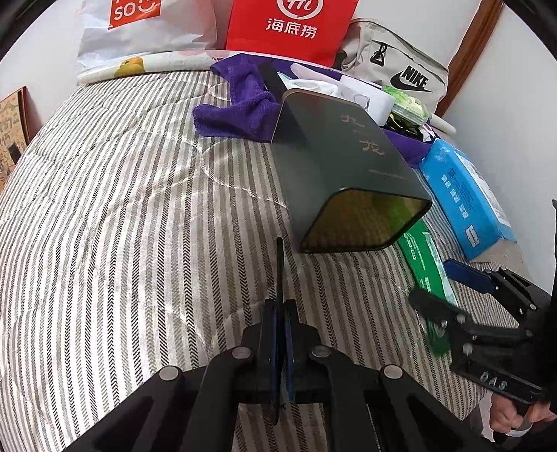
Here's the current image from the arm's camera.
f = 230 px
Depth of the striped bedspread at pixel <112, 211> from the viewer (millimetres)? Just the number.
132
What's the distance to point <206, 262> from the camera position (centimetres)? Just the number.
13.0
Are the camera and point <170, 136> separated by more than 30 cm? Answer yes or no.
No.
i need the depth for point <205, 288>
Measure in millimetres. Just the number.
121
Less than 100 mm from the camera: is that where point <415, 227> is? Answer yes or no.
No.
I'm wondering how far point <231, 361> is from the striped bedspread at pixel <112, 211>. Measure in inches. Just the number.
5.2
